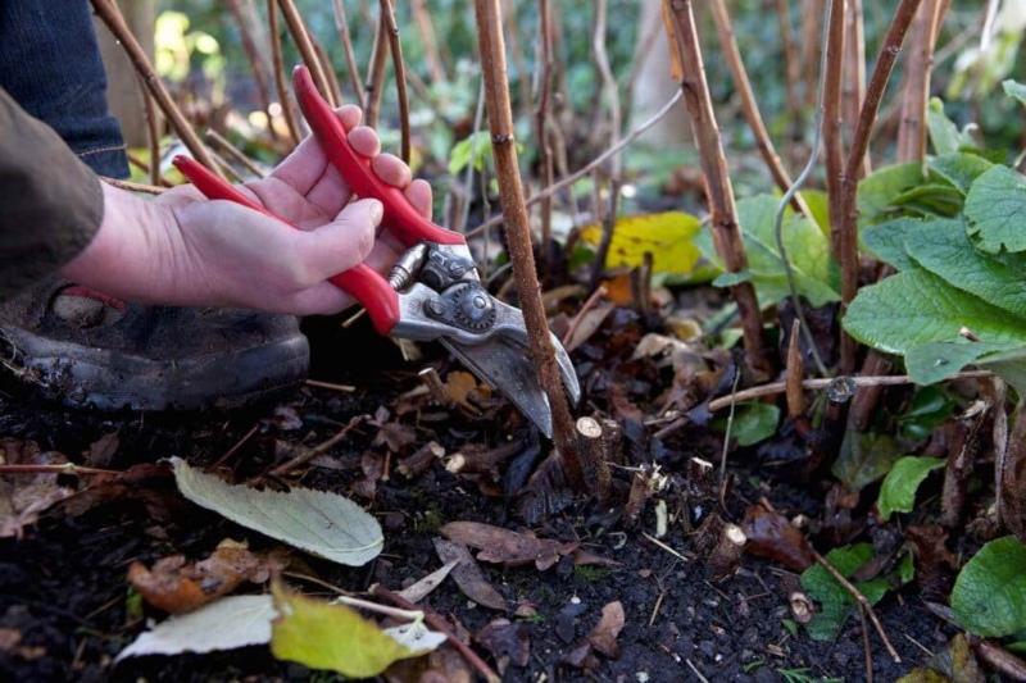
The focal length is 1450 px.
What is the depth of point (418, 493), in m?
0.752
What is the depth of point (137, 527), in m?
0.671
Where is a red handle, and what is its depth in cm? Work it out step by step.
Location: (346, 282)
Edge pixels: (177, 156), (398, 315)
Apparent size = sqrt((398 - 177)^2 + (315 - 156)^2) = 272 px
Physical size: about 12.8 cm
Distance from the camera = focal length * physical size / apparent size = 1450 * 12.8 / 272 = 68.2 cm
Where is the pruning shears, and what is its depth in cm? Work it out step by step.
Location: (421, 274)
Edge pixels: (294, 86), (575, 401)
Apparent size = sqrt((575 - 294)^2 + (401 - 86)^2) = 422 px
Physical size: about 21.0 cm
Distance from the camera = focal length * physical size / apparent size = 1450 * 21.0 / 422 = 72.2 cm
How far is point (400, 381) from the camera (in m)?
0.851
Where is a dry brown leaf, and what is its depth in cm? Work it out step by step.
Location: (199, 577)
Edge pixels: (136, 590), (277, 561)
Apparent size = sqrt((277 - 136)^2 + (590 - 561)^2) = 144 px
Physical size: about 6.3 cm
Distance from the camera = focal length * physical size / apparent size = 1450 * 6.3 / 144 = 63.4 cm
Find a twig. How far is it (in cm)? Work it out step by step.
Location: (826, 383)
Edge pixels: (711, 401), (993, 373)
Apparent size = sqrt((993 - 711)^2 + (401 - 373)^2) = 283 px
Physical size: about 15.7 cm
Distance from the camera = focal length * physical size / apparent size = 1450 * 15.7 / 283 = 80.4 cm
